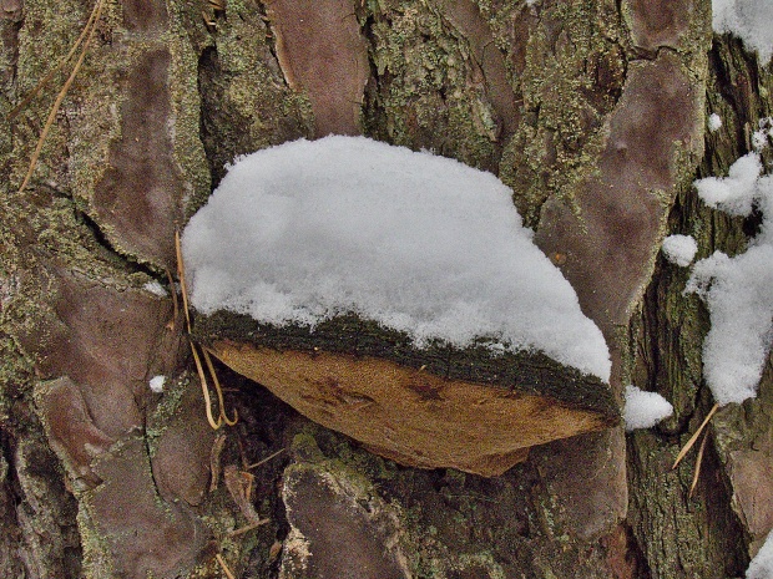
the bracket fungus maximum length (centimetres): 12.8
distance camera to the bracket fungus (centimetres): 24.8
